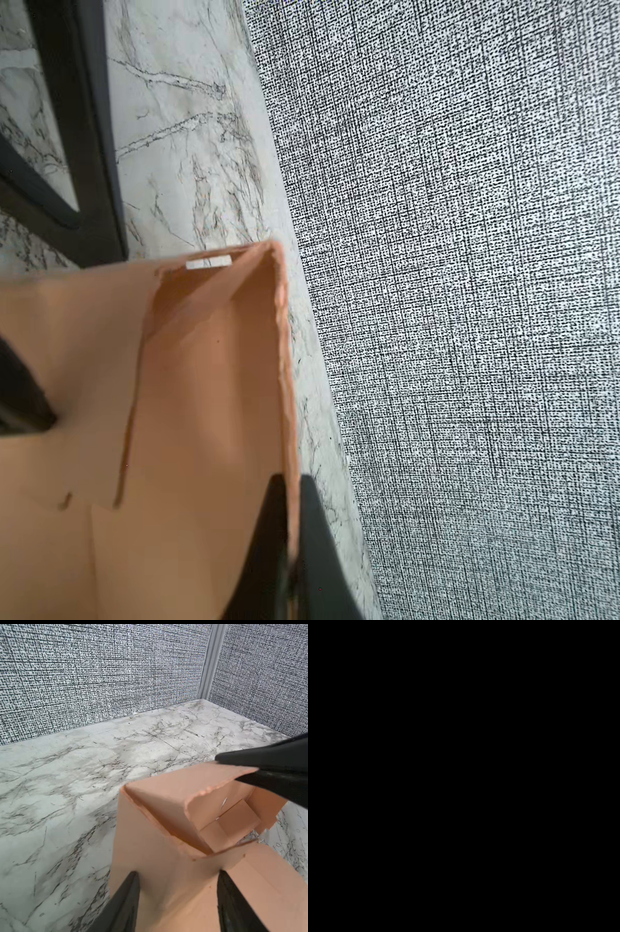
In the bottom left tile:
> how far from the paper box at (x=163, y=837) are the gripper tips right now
40 mm
